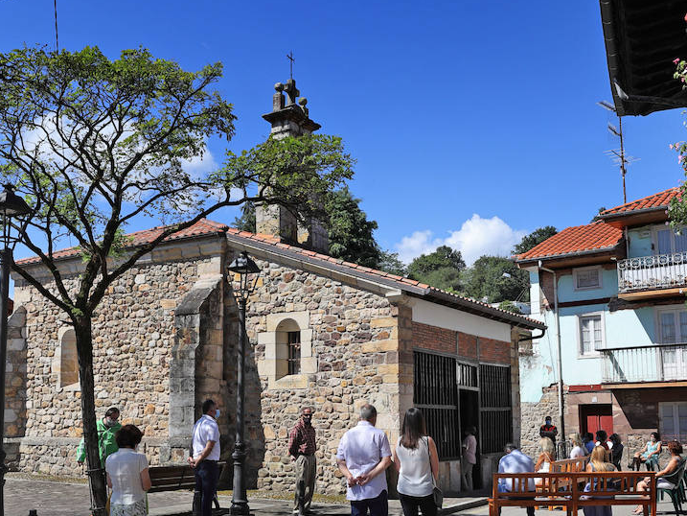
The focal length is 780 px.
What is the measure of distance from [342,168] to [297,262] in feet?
14.2

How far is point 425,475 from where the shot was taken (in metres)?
7.62

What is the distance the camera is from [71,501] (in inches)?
568

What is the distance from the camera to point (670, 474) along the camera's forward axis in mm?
13172

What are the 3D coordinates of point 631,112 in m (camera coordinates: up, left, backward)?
(1.88, -3.77, -10.48)

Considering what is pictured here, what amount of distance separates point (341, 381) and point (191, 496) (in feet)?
13.0

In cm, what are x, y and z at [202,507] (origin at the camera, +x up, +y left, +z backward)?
(-324, 183, -995)

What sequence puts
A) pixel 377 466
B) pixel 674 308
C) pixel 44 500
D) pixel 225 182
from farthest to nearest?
pixel 674 308 → pixel 44 500 → pixel 225 182 → pixel 377 466

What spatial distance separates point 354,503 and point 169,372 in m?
9.88

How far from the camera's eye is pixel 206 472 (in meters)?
10.2

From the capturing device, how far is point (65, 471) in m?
18.6

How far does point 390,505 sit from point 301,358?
11.4 feet

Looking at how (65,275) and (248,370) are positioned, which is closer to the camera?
(248,370)

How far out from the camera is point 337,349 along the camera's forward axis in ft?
51.0

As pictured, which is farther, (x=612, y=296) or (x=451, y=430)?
(x=612, y=296)

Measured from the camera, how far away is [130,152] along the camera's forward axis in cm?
1157

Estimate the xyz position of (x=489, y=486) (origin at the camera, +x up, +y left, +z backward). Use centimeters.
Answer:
(-531, -338, -1794)

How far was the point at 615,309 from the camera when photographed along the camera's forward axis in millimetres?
27130

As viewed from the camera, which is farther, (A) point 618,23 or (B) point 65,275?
(B) point 65,275

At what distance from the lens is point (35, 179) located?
11.4m

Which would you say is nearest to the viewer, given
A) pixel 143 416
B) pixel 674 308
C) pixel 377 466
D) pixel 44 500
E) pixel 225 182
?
pixel 377 466

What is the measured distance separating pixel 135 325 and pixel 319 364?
199 inches

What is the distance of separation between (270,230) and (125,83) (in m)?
8.19
